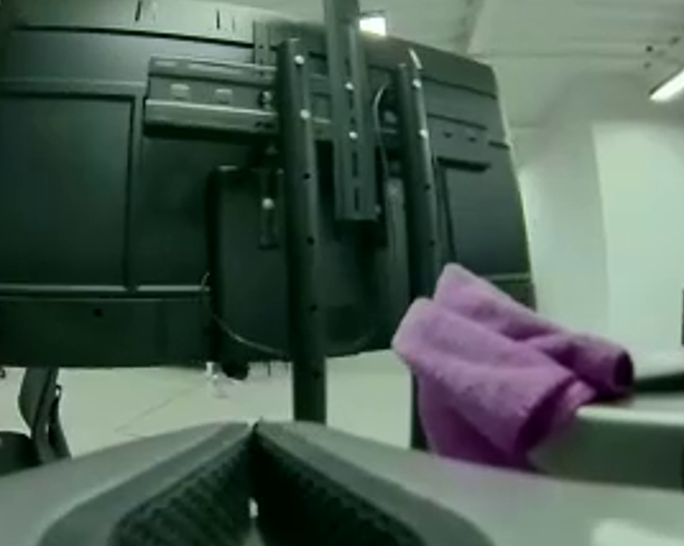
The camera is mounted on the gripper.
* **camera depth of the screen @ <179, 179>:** 56 centimetres
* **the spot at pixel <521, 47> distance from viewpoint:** 278 centimetres
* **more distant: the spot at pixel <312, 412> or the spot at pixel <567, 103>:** the spot at pixel <567, 103>
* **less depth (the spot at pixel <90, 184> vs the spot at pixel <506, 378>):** the spot at pixel <506, 378>
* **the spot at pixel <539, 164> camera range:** 387 centimetres
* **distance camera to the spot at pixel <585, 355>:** 13 centimetres
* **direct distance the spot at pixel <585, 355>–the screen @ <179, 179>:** 57 centimetres
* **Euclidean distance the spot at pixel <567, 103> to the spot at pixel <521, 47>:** 91 centimetres
